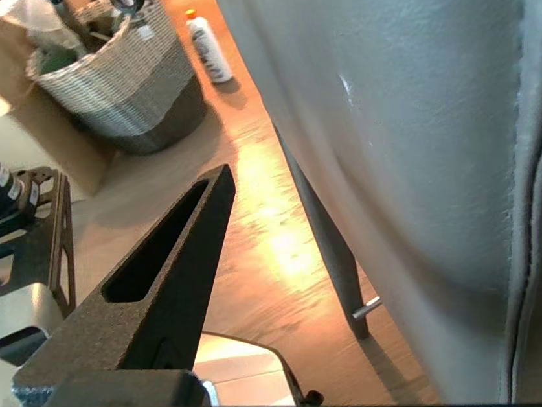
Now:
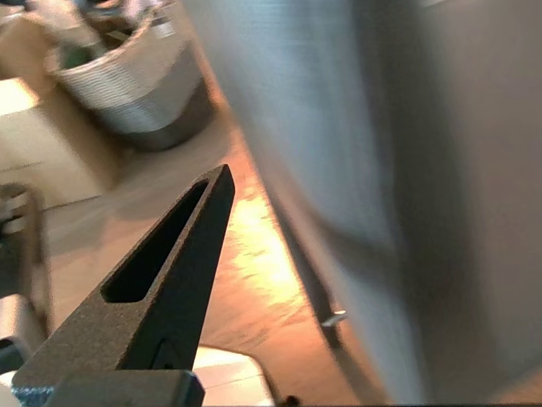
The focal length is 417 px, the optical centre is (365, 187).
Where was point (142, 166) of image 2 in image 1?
[129, 170]
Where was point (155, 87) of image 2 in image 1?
[138, 91]
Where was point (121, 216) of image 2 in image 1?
[100, 223]
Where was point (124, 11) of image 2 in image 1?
[103, 13]
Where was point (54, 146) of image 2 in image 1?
[31, 151]
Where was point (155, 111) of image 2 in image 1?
[139, 114]
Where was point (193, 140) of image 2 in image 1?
[181, 143]
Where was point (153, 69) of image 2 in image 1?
[135, 73]
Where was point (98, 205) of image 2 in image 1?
[83, 209]
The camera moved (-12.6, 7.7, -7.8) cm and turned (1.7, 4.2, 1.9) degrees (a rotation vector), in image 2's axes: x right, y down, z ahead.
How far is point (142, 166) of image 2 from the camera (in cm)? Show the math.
Match in image 1: (129, 170)
Lens distortion: small
Without the rotation = (129, 170) rotated by (-1.7, -4.2, -1.9) degrees = (87, 191)
Disparity in x = 87 − 142 = -55 px
Pixels from centre = 87 − 365 = -278 px
Depth = (focal length × move right − pixels from centre × move ahead) ÷ disparity = (417 × (-12.6) − (-278) × (-7.8)) ÷ (-55) = (-5254.2 − 2168.4) ÷ (-55) = -7422.6 ÷ (-55) = 135.0 cm
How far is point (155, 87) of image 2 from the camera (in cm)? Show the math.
Match in image 1: (138, 91)
Lens distortion: small
Without the rotation = (138, 91) rotated by (-1.7, -4.2, -1.9) degrees = (95, 108)
Disparity in x = 95 − 155 = -60 px
Pixels from centre = 95 − 365 = -270 px
Depth = (focal length × move right − pixels from centre × move ahead) ÷ disparity = (417 × (-12.6) − (-270) × (-7.8)) ÷ (-60) = (-5254.2 − 2106) ÷ (-60) = -7360.2 ÷ (-60) = 122.7 cm
